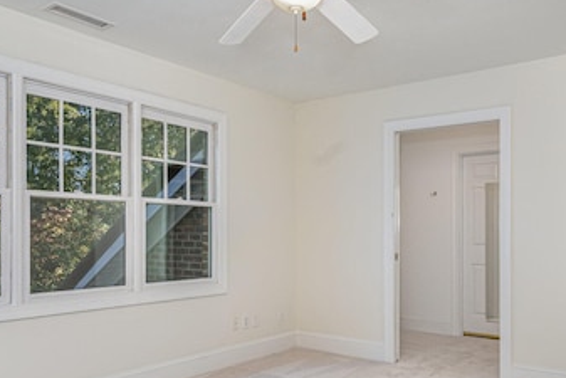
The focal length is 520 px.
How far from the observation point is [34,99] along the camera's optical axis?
341cm

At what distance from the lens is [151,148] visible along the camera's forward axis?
4.14 metres

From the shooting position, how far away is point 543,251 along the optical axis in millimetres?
4045

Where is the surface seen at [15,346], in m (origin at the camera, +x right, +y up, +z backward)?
(-1.65, -0.98, -3.11)

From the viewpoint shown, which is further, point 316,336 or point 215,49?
point 316,336

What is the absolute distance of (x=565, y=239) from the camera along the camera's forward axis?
13.0 feet

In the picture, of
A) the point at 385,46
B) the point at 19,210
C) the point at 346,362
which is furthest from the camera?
the point at 346,362

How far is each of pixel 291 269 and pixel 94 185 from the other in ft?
7.71

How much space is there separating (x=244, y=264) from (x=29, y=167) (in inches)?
83.4

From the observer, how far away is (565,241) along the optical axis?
3.96 meters

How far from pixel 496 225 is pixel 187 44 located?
169 inches

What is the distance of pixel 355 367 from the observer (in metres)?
4.52

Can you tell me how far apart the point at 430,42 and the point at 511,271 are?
6.21ft

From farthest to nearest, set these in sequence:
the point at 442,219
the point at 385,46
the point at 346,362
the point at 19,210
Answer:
the point at 442,219
the point at 346,362
the point at 385,46
the point at 19,210

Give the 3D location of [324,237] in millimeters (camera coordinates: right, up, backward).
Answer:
(420, -505, -5248)

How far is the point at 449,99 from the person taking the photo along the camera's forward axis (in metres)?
4.58

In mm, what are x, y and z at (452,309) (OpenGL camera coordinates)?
(2036, -1467, -6187)

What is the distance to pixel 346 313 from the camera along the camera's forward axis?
198 inches

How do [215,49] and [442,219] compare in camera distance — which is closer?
[215,49]

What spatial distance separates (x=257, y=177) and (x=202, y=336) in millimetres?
1602

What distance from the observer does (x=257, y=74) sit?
14.9ft

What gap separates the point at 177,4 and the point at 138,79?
0.99 metres

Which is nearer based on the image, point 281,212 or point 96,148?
point 96,148
